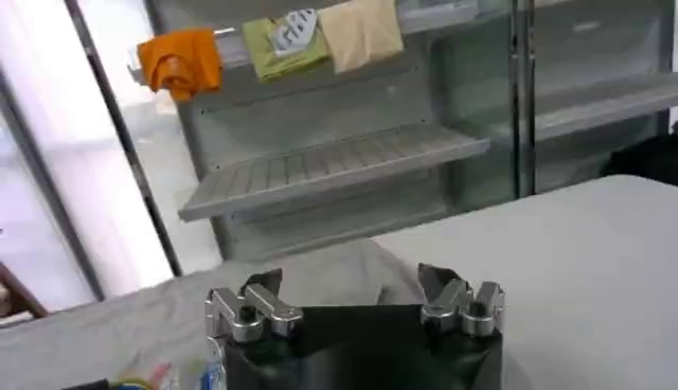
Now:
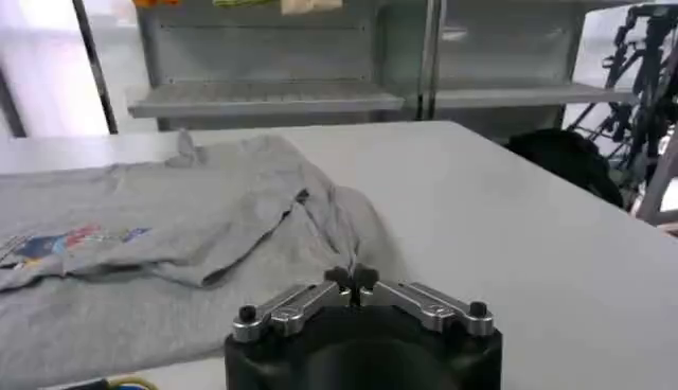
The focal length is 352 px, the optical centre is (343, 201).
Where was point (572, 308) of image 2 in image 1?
out of view
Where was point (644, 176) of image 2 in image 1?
out of view
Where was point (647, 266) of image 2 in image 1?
out of view
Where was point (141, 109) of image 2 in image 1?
[192, 211]
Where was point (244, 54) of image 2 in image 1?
[290, 123]
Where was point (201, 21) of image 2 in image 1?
[242, 98]
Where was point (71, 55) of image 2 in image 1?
[117, 159]
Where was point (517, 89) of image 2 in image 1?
[617, 98]
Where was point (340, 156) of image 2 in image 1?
[536, 291]
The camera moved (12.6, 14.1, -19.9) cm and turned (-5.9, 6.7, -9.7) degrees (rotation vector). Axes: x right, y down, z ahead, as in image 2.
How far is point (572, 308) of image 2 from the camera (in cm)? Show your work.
In image 1: out of view, so can't triangulate
Depth ≈ 25.2 cm
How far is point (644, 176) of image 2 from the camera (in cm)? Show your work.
In image 1: out of view, so can't triangulate
Depth ≈ 161.7 cm
